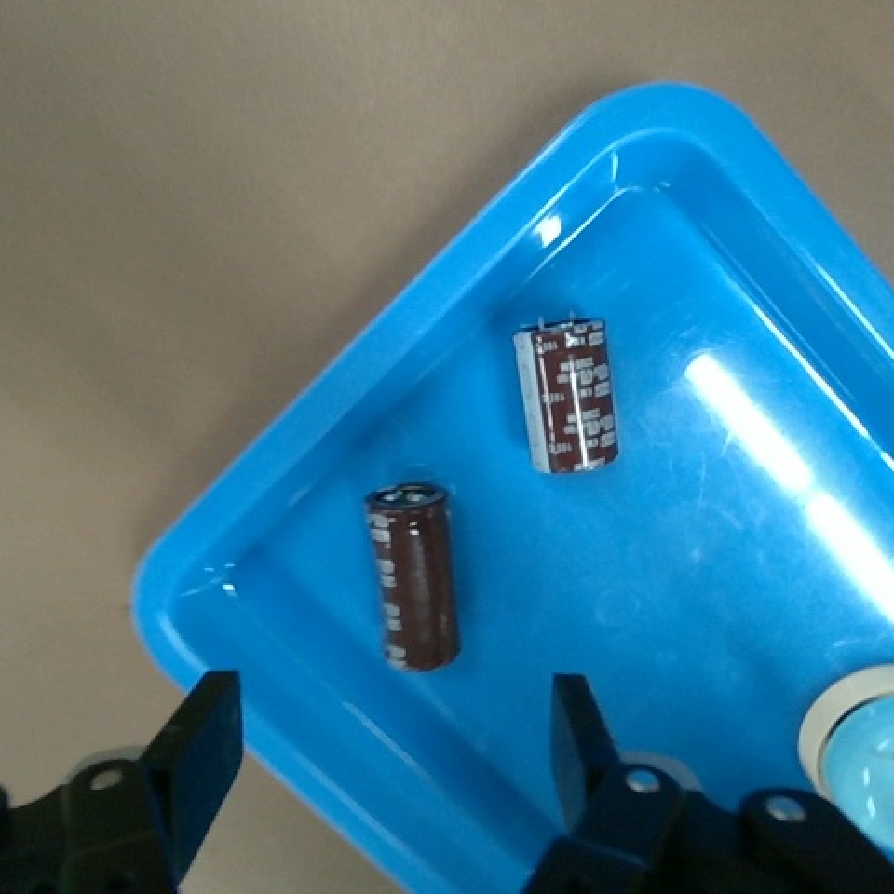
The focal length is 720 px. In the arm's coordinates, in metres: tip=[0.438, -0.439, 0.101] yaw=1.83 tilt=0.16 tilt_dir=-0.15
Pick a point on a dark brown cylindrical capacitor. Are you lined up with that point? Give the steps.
Dark brown cylindrical capacitor: pixel (406, 513)
Spot straight below the gripper: (424, 583)
Error right in the picture ≈ -0.005 m
Error up in the picture ≈ 0.025 m
Picture right, in the arm's axes = (cos(yaw), sin(yaw)) = (cos(1.83), sin(1.83)) = (-0.256, 0.967)
Picture up, in the arm's axes = (-sin(yaw), cos(yaw)) = (-0.967, -0.256)
Move = error right × picture right + error up × picture up = -0.005 × (-0.256, 0.967) + 0.025 × (-0.967, -0.256) = (-0.023, -0.011) m
Goal = tip + move = (0.438, -0.439) + (-0.023, -0.011) = (0.415, -0.450) m
Distance to move = √((-0.023)² + (-0.011)²) = 0.025 m
Lined up (within 0.02 m)? 0.025 ≥ 0.02, so no
